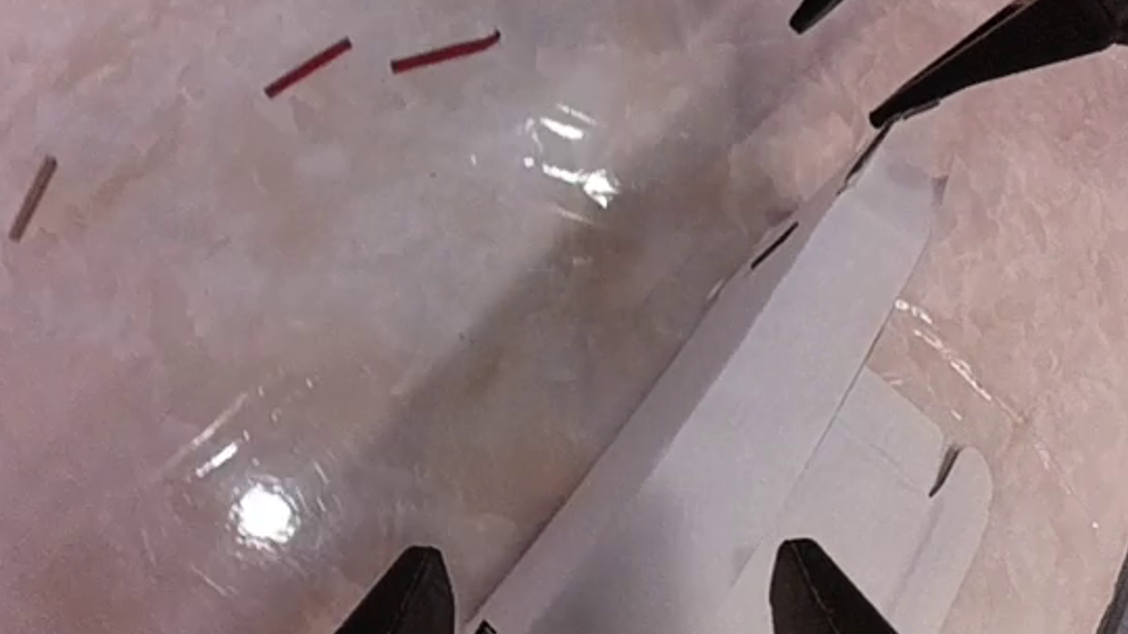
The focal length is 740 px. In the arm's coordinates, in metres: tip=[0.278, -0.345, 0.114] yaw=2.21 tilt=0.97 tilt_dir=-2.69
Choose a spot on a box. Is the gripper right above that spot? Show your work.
Box: at (766, 420)
Spot straight below the gripper: (507, 575)
Error right in the picture ≈ 0.037 m
Error up in the picture ≈ 0.028 m
Picture right, in the arm's axes = (cos(yaw), sin(yaw)) = (cos(2.21), sin(2.21)) = (-0.597, 0.803)
Picture up, in the arm's axes = (-sin(yaw), cos(yaw)) = (-0.803, -0.597)
Move = error right × picture right + error up × picture up = 0.037 × (-0.597, 0.803) + 0.028 × (-0.803, -0.597) = (-0.045, 0.013) m
Target = tip + move = (0.278, -0.345) + (-0.045, 0.013) = (0.233, -0.332) m
Distance to move = √((-0.045)² + 0.013²) = 0.047 m
Lined up (within 0.02 m)? 0.047 ≥ 0.02, so no
